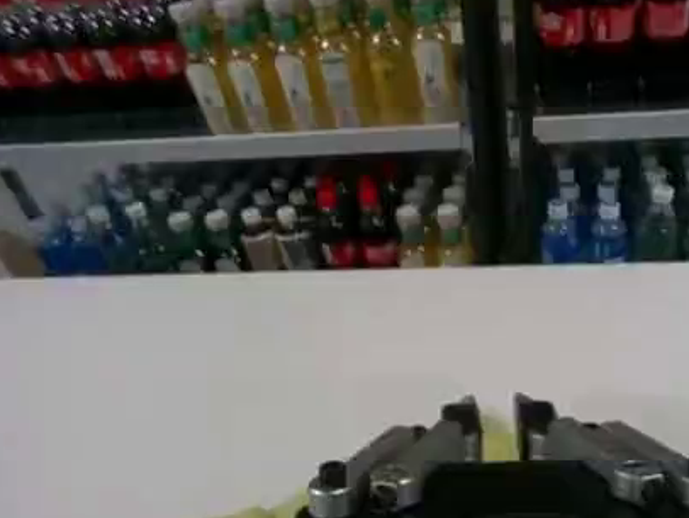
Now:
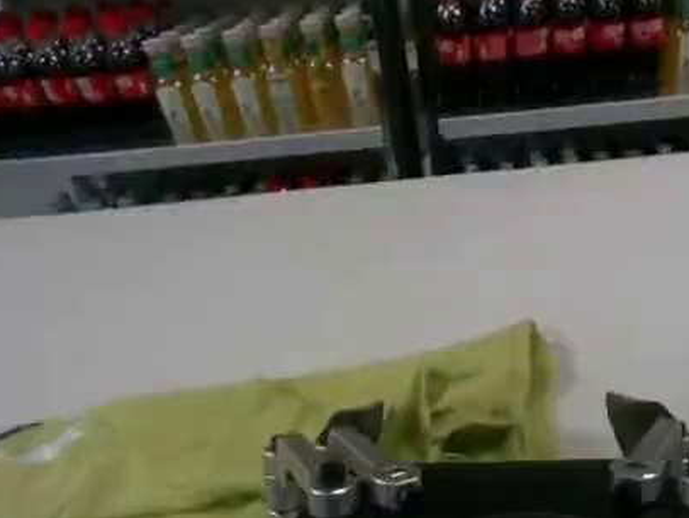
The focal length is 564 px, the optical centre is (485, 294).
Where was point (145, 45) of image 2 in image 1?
[172, 10]
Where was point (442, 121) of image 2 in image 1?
[537, 120]
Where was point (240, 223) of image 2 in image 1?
[239, 336]
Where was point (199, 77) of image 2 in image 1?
[237, 53]
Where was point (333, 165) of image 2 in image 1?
[397, 161]
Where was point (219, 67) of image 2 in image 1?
[262, 39]
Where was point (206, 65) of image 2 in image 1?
[245, 37]
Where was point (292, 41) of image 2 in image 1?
[352, 9]
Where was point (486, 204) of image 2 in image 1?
[648, 346]
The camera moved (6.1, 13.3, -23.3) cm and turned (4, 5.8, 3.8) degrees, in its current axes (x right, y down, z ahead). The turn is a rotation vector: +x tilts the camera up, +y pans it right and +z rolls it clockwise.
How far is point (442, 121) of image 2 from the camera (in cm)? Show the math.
In image 1: (537, 120)
Lens distortion: small
With the camera's turn undone = (537, 120) rotated by (-4, -5.8, -3.8) degrees = (469, 162)
Shift in y = 162 - 121 = 41 px
Pixels from centre = 162 - 294 = -132 px
Depth = (focal length × move down - pixels from centre × move ahead) / shift = (564 × 13.3 - (-132) × (-23.3)) / 41 = (7501.2 - 3075.6) / 41 = 4425.6 / 41 = 107.9 cm
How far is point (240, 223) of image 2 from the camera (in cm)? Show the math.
In image 1: (239, 336)
Lens distortion: small
With the camera's turn undone = (239, 336) rotated by (-4, -5.8, -3.8) degrees = (170, 398)
Shift in y = 398 - 223 = 175 px
Pixels from centre = 398 - 294 = 104 px
Depth = (focal length × move down - pixels from centre × move ahead) / shift = (564 × 13.3 - 104 × (-23.3)) / 175 = (7501.2 - (-2423.2)) / 175 = 9924.4 / 175 = 56.7 cm
